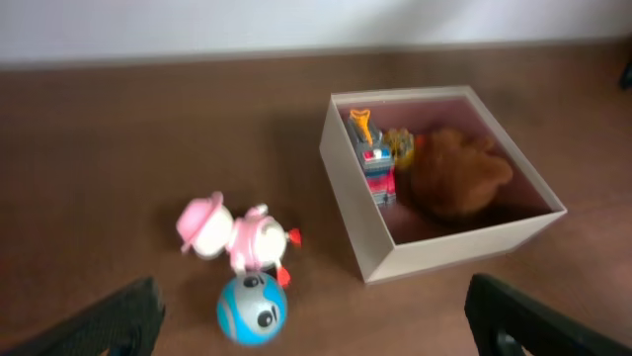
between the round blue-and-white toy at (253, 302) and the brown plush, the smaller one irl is the round blue-and-white toy.
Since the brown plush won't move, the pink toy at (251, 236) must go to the right in the image to meet it.
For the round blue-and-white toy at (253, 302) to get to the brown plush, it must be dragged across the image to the right.
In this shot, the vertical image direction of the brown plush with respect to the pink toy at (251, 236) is up.
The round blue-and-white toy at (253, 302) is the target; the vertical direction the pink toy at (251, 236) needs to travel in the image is down.
